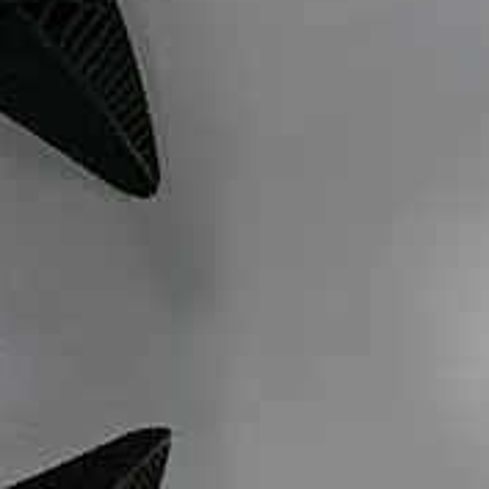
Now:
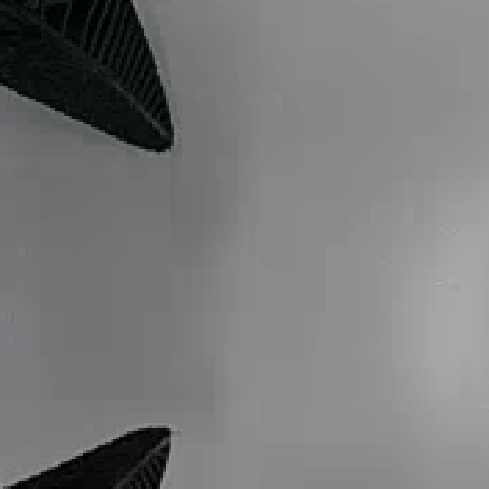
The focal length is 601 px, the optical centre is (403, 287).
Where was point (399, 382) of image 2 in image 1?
[427, 381]
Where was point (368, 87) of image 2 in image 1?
[378, 41]
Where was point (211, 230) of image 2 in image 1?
[209, 209]
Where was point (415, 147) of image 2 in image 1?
[434, 112]
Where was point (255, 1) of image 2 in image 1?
out of view
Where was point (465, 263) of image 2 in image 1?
out of view
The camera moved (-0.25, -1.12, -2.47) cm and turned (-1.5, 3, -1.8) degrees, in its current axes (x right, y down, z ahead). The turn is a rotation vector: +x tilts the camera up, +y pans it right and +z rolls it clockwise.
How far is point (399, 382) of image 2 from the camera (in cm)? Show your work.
Match in image 1: (427, 381)
Lens distortion: small
Without the rotation = (427, 381) rotated by (1.5, -3, 1.8) degrees = (393, 365)
Parallax in y = 365 - 382 = -17 px
Pixels from centre = 365 - 287 = 78 px
Depth = (focal length * move down - pixels from centre * move ahead) / parallax = (601 * (-1.12) - 78 * (-2.47)) / (-17) = (-673.12 - (-192.66)) / (-17) = -480.46 / (-17) = 28.3 cm
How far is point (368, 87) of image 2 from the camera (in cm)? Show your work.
Match in image 1: (378, 41)
Lens distortion: small
Without the rotation = (378, 41) rotated by (1.5, -3, 1.8) degrees = (354, 20)
Parallax in y = 20 - 87 = -67 px
Pixels from centre = 20 - 287 = -267 px
Depth = (focal length * move down - pixels from centre * move ahead) / parallax = (601 * (-1.12) - (-267) * (-2.47)) / (-67) = (-673.12 - 659.49) / (-67) = -1332.61 / (-67) = 19.9 cm
